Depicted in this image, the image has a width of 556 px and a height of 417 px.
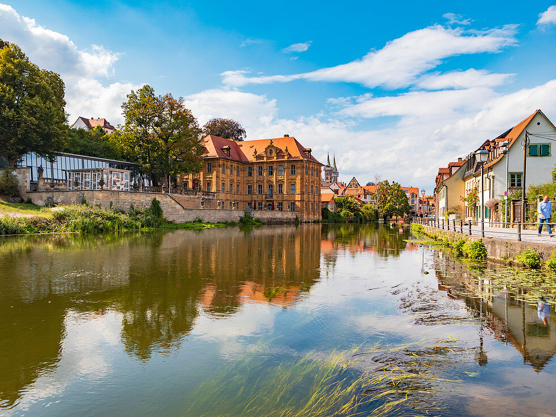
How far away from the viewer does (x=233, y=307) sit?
847cm

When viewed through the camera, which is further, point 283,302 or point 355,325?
point 283,302

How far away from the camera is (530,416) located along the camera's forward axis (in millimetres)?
4276

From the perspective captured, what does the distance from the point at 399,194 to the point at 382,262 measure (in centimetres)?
6728

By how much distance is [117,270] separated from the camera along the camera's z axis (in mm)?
12603

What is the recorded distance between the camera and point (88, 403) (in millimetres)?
4345

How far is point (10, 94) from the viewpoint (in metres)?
34.7

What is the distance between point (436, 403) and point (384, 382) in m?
0.72

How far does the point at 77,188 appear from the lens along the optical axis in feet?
124

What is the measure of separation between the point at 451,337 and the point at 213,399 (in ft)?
15.2

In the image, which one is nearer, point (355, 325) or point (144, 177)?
point (355, 325)

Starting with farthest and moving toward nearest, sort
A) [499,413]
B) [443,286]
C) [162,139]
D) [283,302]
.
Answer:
[162,139], [443,286], [283,302], [499,413]

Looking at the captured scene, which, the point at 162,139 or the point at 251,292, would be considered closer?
the point at 251,292

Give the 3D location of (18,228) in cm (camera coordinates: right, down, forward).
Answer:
(-1855, 142, 2551)

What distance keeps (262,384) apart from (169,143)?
150 ft

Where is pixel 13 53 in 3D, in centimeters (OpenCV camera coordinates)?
(-2729, -1598, 3687)

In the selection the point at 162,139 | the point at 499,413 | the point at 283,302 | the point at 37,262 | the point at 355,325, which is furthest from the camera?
the point at 162,139

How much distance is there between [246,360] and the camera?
5.67 meters

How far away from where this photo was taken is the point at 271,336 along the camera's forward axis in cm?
669

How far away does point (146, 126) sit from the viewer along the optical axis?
46099 millimetres

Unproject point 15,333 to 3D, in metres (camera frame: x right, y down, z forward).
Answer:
(-4.70, 2.24, 6.39)

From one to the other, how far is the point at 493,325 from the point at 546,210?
42.1ft

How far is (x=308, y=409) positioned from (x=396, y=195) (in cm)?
7965
